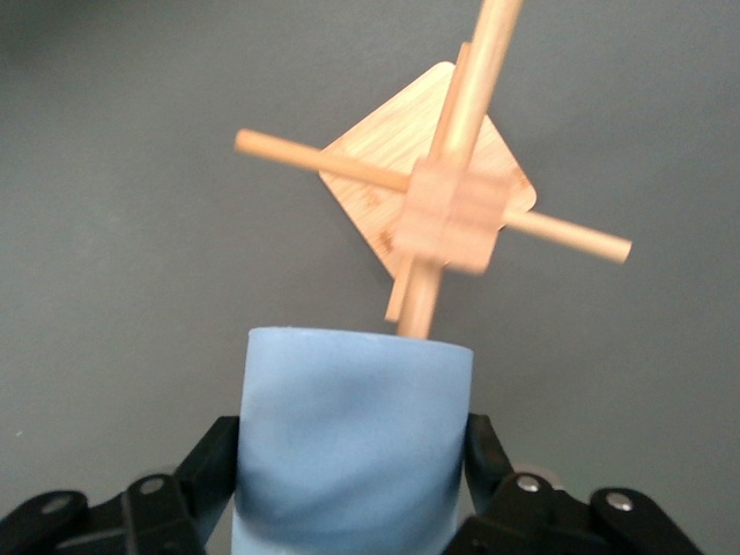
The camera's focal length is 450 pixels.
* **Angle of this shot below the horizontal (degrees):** 76 degrees
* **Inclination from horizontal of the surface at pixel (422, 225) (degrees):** 0 degrees
